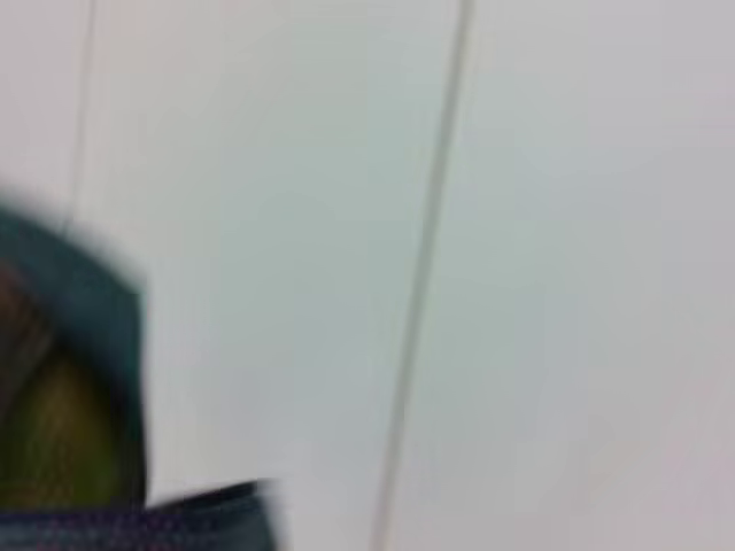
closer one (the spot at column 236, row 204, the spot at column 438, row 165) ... The spot at column 438, row 165
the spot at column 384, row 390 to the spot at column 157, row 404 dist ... 19.7 cm
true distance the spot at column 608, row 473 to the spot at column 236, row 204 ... 29.5 cm
